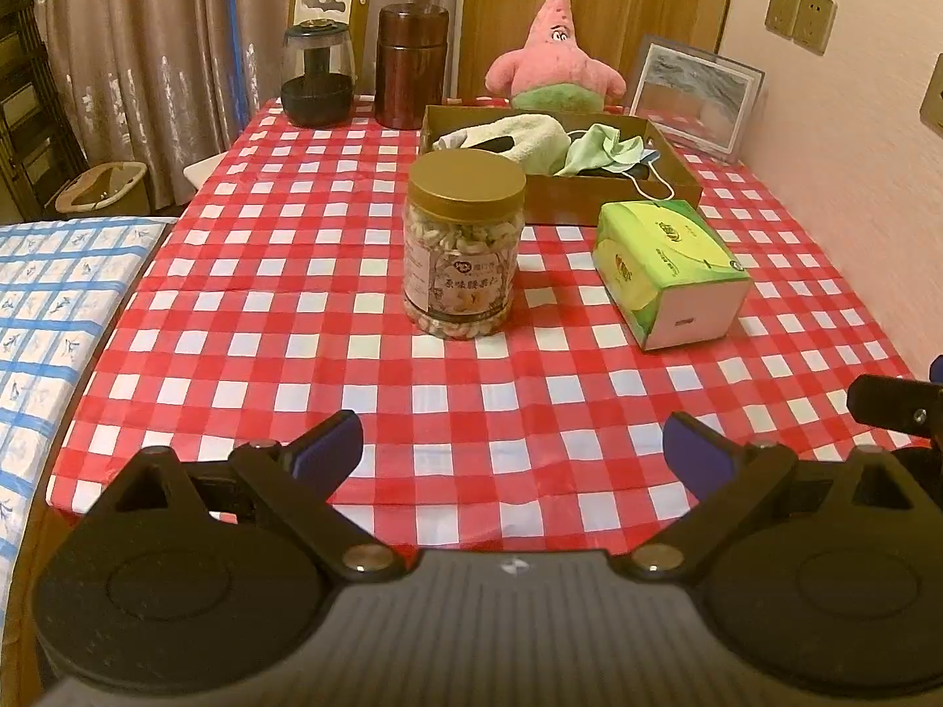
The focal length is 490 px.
Question: I'm curious how wide the green tissue pack near <666, 272> is.
Answer: around 117 millimeters

Question: Kindly provide the distance between the pink starfish plush near <557, 57> and the green face mask near <603, 151>.
Answer: around 240 millimeters

Question: Distance, the brown canister near <412, 67> to the green tissue pack near <666, 272>?
Answer: around 522 millimeters

Question: Of the gold lid near <468, 183> and the pale green towel near <533, 137>, which sits deeper in the scene?
Answer: the pale green towel

